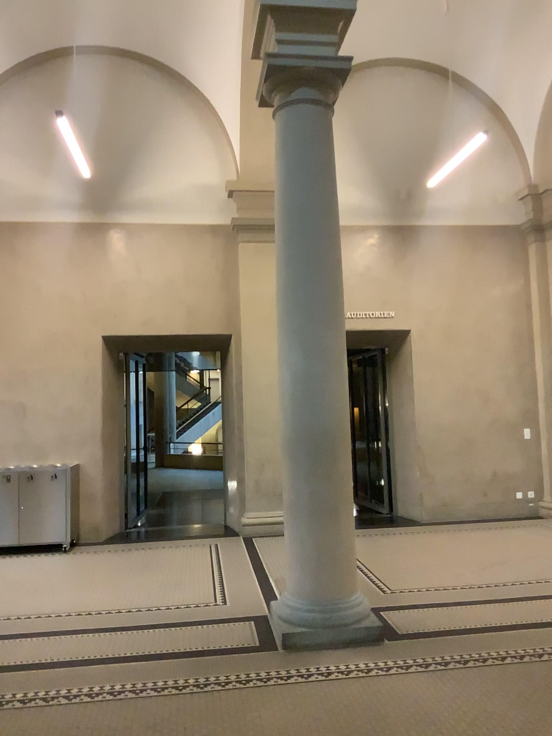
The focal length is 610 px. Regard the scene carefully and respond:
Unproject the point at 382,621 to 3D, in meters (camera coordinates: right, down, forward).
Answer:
(0.79, 1.92, 4.48)

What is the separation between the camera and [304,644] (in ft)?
13.4

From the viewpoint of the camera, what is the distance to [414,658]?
12.5 ft

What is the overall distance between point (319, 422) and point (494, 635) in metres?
1.87

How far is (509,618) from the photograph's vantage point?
4.45 m

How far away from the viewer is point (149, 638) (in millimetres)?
4242

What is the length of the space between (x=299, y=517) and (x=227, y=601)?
1157 mm

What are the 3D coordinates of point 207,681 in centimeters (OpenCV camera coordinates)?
(-40, 190, 361)

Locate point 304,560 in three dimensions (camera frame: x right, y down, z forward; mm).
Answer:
(214, 1434, 4363)

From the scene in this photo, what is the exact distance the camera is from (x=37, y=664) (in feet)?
12.5

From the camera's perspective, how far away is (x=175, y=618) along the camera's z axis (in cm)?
461

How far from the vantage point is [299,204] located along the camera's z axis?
457 centimetres

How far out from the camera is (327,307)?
14.7 ft

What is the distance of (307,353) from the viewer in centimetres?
445
